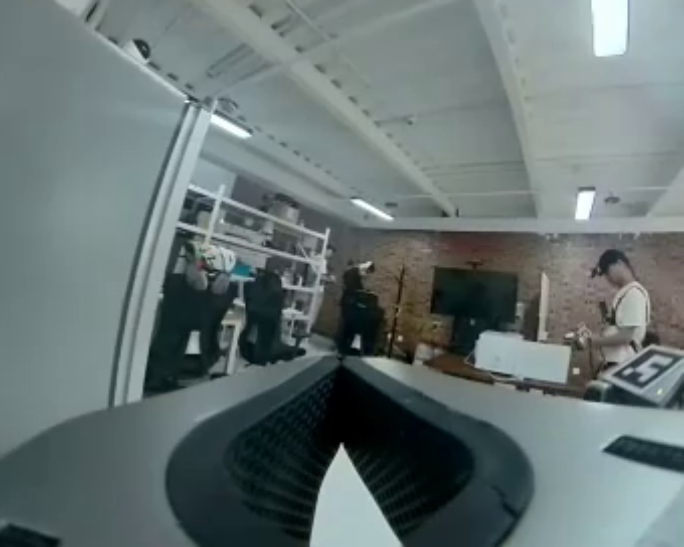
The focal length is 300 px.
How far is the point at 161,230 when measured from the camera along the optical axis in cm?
52.0

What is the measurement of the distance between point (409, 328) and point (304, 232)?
2.531 metres

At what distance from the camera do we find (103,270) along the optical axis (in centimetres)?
45.2

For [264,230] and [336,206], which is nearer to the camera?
[264,230]

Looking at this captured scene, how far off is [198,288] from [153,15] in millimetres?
2217

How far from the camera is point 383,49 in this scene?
6.044 ft

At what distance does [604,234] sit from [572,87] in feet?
10.301

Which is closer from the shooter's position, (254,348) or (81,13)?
(81,13)

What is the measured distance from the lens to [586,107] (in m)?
1.909

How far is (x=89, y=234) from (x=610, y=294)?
5.419m

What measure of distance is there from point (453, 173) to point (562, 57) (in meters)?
2.343

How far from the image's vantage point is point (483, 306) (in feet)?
13.692

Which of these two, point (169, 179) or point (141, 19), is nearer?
point (169, 179)

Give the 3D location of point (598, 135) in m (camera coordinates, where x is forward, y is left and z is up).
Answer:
(2.225, -2.506, 1.194)

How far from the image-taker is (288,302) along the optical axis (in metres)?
4.541

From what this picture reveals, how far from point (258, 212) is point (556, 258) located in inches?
175.36

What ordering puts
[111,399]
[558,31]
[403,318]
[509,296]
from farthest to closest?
[403,318] > [509,296] > [558,31] > [111,399]

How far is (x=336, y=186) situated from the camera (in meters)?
4.782

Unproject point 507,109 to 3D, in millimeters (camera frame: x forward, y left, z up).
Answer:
(2229, -1490, 1384)

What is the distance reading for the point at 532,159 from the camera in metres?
2.678

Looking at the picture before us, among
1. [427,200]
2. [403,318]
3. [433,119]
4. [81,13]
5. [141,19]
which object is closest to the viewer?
[81,13]

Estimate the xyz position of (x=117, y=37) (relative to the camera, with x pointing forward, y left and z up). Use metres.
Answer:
(1.915, 2.165, 2.097)

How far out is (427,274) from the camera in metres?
5.386
